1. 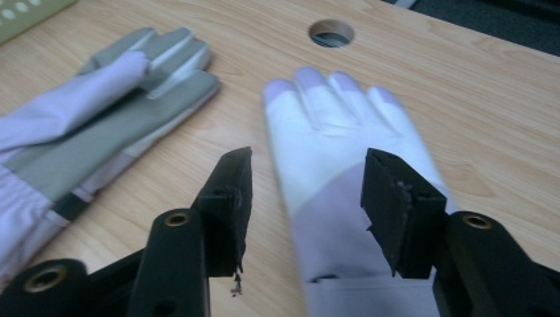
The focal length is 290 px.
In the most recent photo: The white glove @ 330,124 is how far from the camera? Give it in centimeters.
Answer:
19
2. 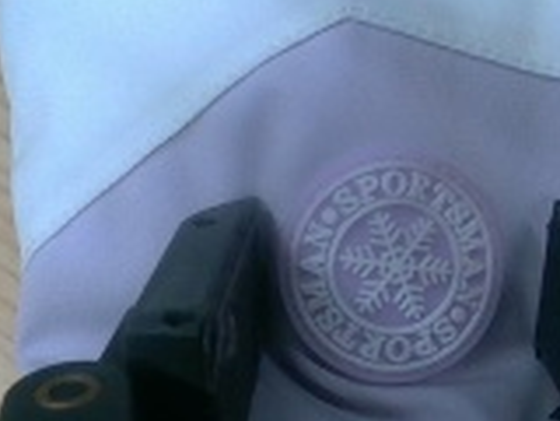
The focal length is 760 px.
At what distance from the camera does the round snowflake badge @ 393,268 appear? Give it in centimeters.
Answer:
10
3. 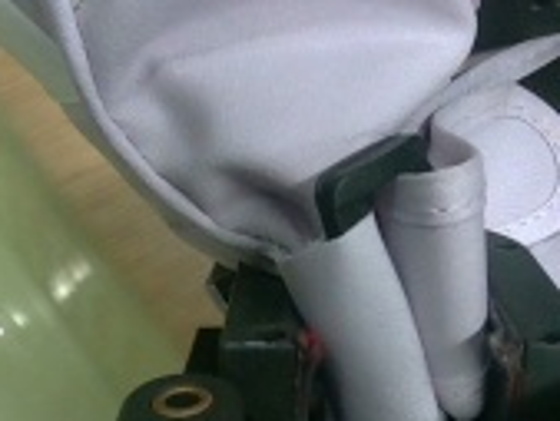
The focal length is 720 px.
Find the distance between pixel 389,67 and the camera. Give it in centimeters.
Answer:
8
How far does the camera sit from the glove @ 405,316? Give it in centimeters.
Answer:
8
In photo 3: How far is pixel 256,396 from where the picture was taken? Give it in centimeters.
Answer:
8
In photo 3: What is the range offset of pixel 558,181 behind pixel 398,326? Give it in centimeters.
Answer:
3
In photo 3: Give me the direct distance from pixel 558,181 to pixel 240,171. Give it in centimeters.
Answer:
6
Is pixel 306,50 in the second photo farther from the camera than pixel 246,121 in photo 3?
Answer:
yes
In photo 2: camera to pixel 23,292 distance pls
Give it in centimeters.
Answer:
11
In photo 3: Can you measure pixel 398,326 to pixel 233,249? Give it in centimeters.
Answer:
2
